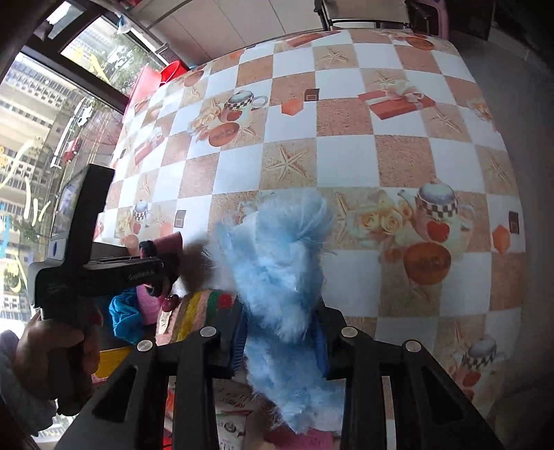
**What's the distance to the spot at column 214, row 196 from the camera position in m?**
It's 0.256 m away.

**What's the distance to the spot at column 172, row 135 from the camera position in m?**
It's 0.313 m away.

**What's the distance to the spot at column 284, row 127 from the camera position in m?**
It's 0.238 m away.

**What's the distance to the spot at column 360, row 205 from the camera position in m?**
It's 0.196 m away.

**What's the distance to the spot at column 289, row 374 from the camera position in m?**
It's 0.086 m away.

**What's the distance to the spot at column 339, row 281 from the camera position in m?**
It's 0.192 m away.

**I want to know how far the spot at column 410, row 174 is from the camera. [m]**
The camera is 0.181 m from the spot at column 410, row 174.

